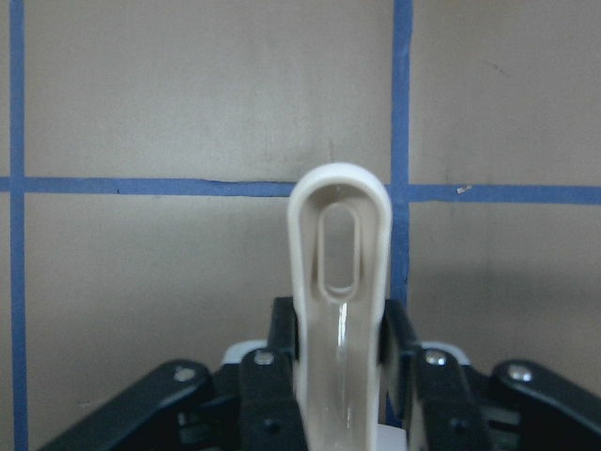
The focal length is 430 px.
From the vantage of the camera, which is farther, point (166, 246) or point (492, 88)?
point (166, 246)

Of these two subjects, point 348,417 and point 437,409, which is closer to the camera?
point 437,409

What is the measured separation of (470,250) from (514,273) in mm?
27

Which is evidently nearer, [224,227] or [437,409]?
[437,409]

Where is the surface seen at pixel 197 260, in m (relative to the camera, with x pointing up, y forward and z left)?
(-0.022, 0.262, 0.064)

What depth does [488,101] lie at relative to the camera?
241 millimetres

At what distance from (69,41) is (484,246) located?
281 millimetres

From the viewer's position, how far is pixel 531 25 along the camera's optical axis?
0.239 metres

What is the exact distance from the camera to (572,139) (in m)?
0.236

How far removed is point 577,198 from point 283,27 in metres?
0.192

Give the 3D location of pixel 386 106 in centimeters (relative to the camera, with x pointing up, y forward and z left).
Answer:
(6.7, 24.8, -4.7)

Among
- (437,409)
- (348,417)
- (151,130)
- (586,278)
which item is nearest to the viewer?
(437,409)

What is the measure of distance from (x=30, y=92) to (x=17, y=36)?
38mm

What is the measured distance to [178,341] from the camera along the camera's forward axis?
0.859ft

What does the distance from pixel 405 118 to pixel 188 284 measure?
0.525 feet

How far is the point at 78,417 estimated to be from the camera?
10.61 inches

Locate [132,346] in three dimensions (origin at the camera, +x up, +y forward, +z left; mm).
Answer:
(-74, 265, 105)

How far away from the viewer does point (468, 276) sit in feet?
0.794

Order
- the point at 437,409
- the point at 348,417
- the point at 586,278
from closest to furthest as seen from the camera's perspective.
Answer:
the point at 437,409, the point at 348,417, the point at 586,278

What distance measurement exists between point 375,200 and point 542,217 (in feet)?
0.481

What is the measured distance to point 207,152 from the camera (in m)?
0.261

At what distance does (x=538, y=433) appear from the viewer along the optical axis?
0.322 ft

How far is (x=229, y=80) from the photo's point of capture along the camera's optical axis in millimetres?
260
